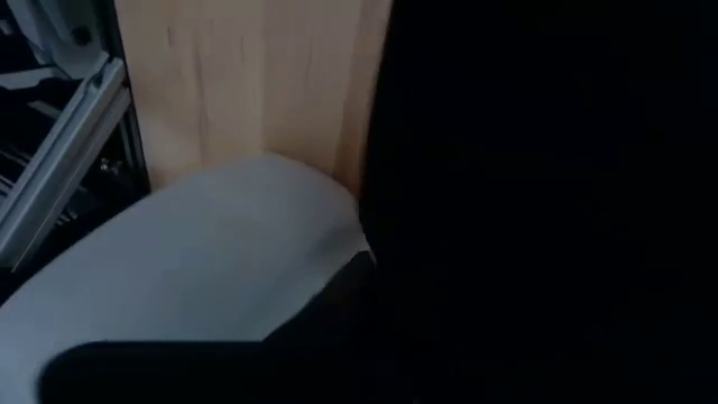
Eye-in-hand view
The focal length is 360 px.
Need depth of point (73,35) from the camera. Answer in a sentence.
In this image, the depth of point (73,35) is roughly 21.9 cm.
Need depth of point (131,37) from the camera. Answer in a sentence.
In this image, the depth of point (131,37) is roughly 20.3 cm.
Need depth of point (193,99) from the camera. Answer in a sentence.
In this image, the depth of point (193,99) is roughly 20.3 cm.
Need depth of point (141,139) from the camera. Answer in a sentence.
In this image, the depth of point (141,139) is roughly 24.6 cm.
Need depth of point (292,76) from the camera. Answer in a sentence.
In this image, the depth of point (292,76) is roughly 16.6 cm.
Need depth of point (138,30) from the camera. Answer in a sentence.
In this image, the depth of point (138,30) is roughly 19.9 cm.
